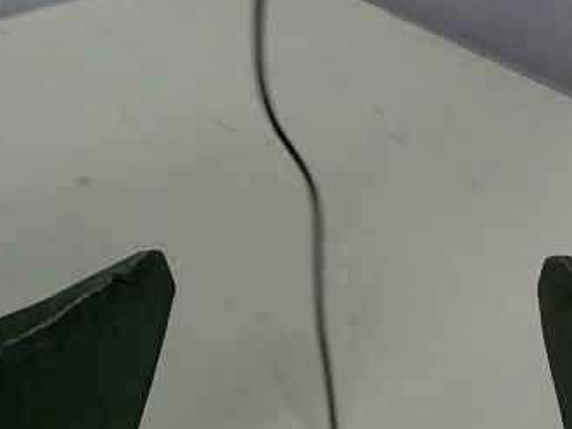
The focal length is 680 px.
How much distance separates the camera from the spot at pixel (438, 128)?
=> 56.1 centimetres
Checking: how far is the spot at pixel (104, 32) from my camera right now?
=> 63.0 centimetres
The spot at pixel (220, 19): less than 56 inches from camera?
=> yep
